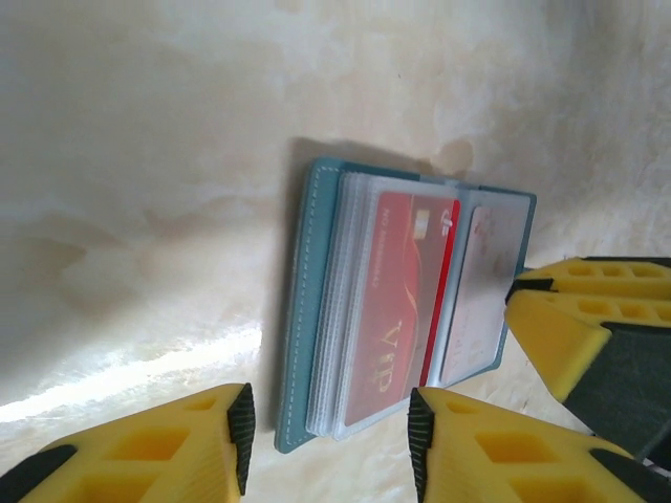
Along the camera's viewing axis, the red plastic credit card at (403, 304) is 158 mm out.
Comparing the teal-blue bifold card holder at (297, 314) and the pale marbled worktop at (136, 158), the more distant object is the teal-blue bifold card holder.
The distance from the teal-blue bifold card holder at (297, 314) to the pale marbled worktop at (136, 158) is 67 mm.
